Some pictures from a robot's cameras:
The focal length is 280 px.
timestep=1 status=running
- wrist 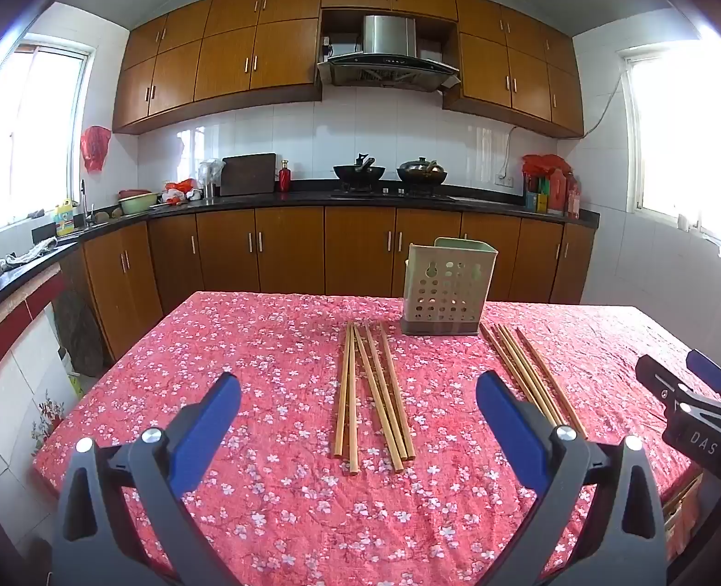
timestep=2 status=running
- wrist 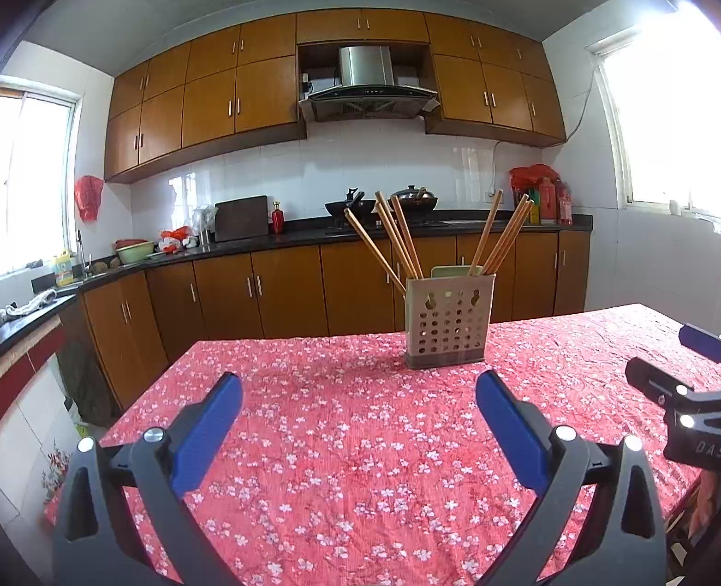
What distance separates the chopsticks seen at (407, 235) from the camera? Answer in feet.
Roughly 1.1 feet.
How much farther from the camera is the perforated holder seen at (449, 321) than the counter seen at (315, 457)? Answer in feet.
Roughly 0.5 feet.
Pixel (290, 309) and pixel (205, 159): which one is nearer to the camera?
Pixel (290, 309).
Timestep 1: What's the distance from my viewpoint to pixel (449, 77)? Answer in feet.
Roughly 4.4 feet.
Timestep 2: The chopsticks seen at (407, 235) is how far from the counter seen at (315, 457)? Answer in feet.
Roughly 0.9 feet.
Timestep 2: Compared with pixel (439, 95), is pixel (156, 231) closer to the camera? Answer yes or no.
No.
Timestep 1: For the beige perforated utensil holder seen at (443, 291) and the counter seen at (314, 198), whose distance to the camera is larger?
The counter.
